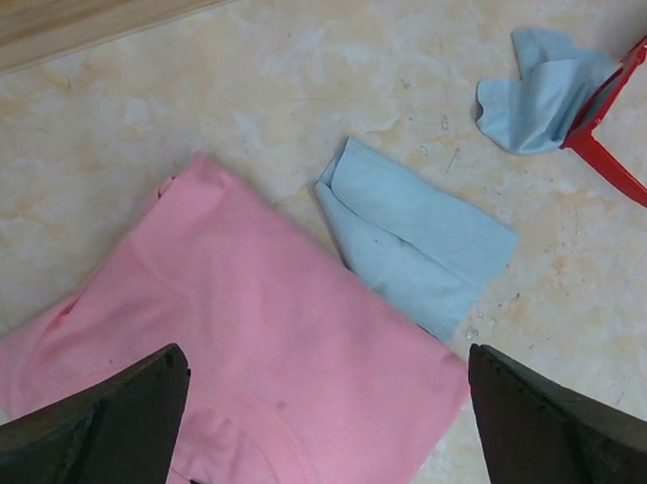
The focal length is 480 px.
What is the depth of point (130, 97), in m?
0.289
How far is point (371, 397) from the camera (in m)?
0.299
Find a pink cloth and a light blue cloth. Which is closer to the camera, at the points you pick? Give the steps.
Pink cloth: pixel (323, 397), depth: about 29.2 cm
Light blue cloth: pixel (419, 245), depth: about 32.3 cm
Depths: 29.2 < 32.3
Closer to the camera: pink cloth
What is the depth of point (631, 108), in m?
0.359
